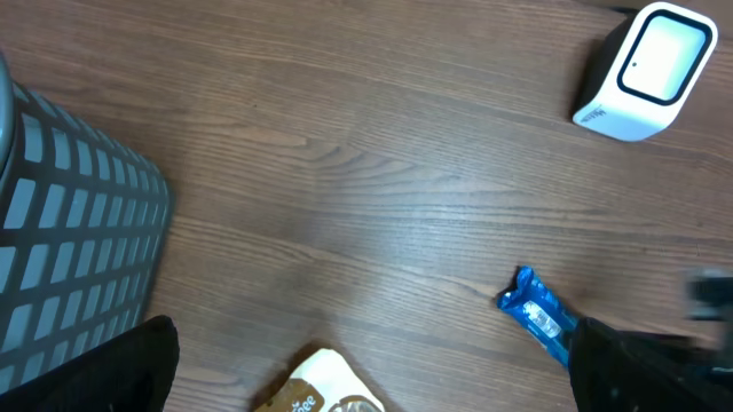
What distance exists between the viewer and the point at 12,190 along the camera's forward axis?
18.4cm

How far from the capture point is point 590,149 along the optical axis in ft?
1.503

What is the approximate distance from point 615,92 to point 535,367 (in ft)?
1.064

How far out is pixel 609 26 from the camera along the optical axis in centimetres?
47.0

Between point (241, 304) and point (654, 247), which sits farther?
point (654, 247)

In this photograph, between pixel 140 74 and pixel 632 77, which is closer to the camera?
pixel 632 77

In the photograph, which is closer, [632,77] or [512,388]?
[632,77]

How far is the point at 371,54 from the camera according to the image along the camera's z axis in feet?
1.489

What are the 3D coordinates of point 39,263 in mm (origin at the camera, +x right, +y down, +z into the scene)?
(-193, 33, 216)

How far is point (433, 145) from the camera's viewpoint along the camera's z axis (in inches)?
17.68

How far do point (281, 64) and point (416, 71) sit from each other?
0.539ft

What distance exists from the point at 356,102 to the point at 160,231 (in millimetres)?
262

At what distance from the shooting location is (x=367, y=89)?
17.73 inches

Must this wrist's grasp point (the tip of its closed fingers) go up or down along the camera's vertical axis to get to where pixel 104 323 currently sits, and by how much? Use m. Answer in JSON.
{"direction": "down", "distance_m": 0.064}

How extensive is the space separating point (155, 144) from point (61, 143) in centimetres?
22.8

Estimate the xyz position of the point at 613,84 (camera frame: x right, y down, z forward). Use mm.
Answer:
(263, -133, 396)

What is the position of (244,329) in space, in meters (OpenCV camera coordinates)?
(-0.142, 0.139, 0.424)

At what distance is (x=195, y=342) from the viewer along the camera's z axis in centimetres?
42.1

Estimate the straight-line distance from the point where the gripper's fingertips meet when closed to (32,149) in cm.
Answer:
21.3

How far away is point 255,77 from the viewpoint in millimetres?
445

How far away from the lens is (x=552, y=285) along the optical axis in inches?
17.48

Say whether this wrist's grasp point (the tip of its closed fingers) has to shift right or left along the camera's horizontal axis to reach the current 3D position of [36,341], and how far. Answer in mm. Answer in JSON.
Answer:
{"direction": "left", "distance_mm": 206}

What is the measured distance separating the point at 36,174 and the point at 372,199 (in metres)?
0.305

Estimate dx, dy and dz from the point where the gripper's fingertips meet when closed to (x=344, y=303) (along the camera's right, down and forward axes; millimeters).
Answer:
(-27, 78, 336)

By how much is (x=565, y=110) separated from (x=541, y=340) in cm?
28.1
